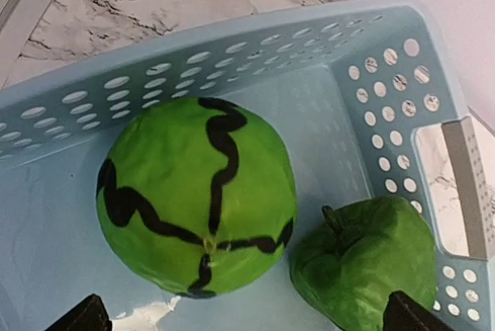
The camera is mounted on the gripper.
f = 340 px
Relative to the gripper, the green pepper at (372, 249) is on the right.
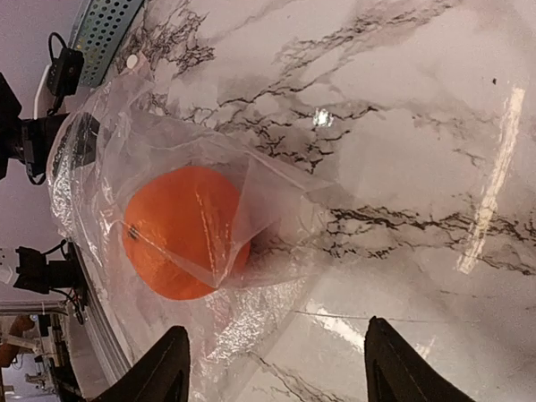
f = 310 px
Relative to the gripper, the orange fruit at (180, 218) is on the left.
